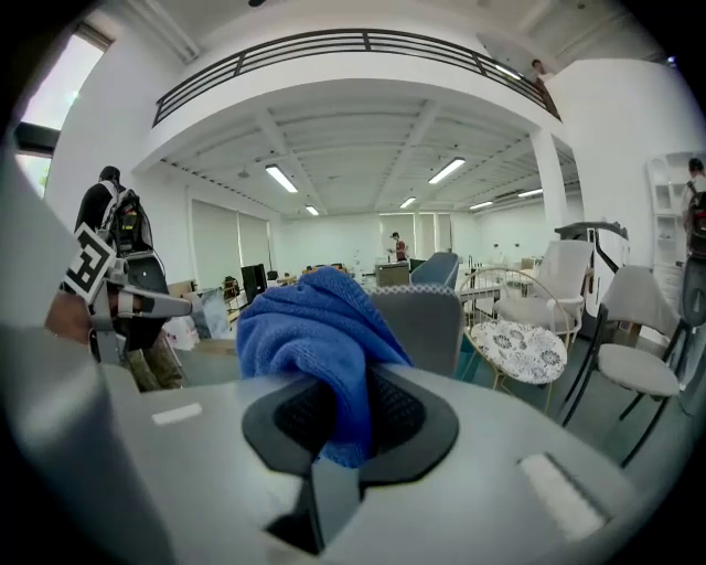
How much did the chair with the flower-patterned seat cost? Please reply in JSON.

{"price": null, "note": "The photo can't show what the chair cost."}

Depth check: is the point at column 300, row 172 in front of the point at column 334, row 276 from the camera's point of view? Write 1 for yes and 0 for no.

0

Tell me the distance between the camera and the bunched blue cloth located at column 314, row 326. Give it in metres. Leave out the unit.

0.09

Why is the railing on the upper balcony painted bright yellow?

It isn't yellow; the railing is dark.

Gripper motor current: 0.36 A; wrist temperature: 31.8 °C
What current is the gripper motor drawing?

0.36 A

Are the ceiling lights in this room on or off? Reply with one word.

On

